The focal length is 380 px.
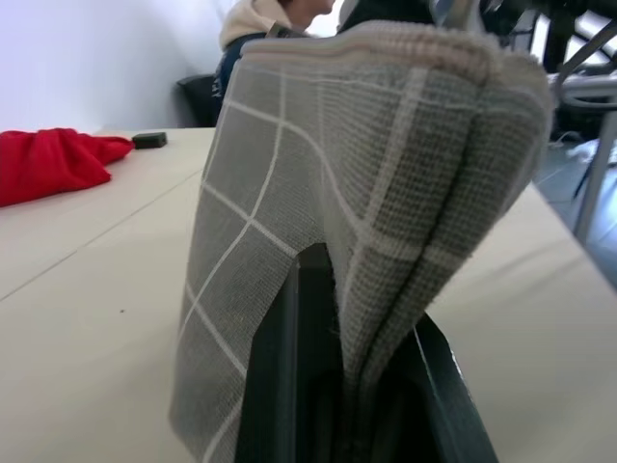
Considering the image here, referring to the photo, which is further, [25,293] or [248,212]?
[25,293]

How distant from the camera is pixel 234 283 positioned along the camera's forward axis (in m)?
0.118

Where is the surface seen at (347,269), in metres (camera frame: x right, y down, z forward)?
(0.006, 0.006, 0.061)

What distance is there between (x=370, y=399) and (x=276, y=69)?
11.0 cm

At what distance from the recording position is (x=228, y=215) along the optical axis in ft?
0.443

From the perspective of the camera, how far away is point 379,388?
0.193 feet

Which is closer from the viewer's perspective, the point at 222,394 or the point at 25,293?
the point at 222,394

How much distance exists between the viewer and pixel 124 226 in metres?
0.389

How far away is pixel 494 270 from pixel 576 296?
0.051 meters

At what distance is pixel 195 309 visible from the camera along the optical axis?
130 millimetres

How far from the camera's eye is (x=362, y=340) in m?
0.059

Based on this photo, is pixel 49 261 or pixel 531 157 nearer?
pixel 531 157

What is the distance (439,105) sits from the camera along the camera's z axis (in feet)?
0.179

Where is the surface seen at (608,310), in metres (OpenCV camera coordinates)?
(0.181, 0.046, 0.225)

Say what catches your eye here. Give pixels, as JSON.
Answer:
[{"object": "pouch", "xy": [318, 221]}]

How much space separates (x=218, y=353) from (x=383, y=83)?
8.9cm

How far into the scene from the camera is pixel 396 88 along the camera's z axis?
0.058 meters

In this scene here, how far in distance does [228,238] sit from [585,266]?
26.1cm
